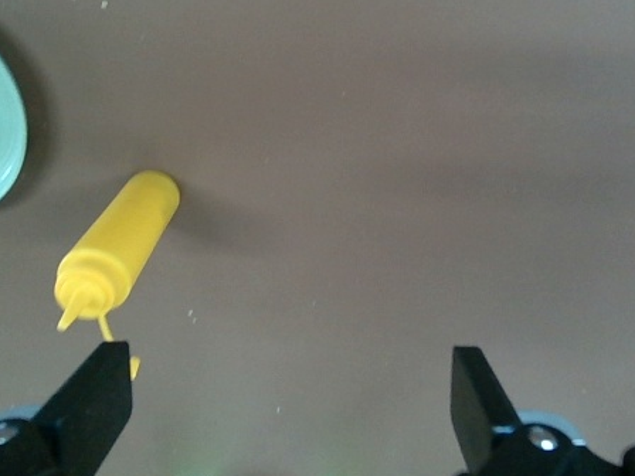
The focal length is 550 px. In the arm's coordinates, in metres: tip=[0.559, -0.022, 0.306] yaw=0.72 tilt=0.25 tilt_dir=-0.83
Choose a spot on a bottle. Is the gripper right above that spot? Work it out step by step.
Bottle: at (119, 242)
Spot straight below the gripper: (313, 98)
Gap right in the picture ≈ -0.130 m
Gap up in the picture ≈ -0.069 m
Picture right, in the arm's axes = (cos(yaw), sin(yaw)) = (cos(0.72), sin(0.72)) = (0.752, 0.659)
Picture up, in the arm's axes = (-sin(yaw), cos(yaw)) = (-0.659, 0.752)
Move = gap right · picture right + gap up · picture up = -0.130 · (0.752, 0.659) + (-0.069) · (-0.659, 0.752) = (-0.052, -0.138) m
New position = tip + move = (0.559, -0.022) + (-0.052, -0.138) = (0.507, -0.160) m
Distance to move = √((-0.052)² + (-0.138)²) = 0.147 m
Lined up (within 0.02 m)? 0.147 ≥ 0.02, so no
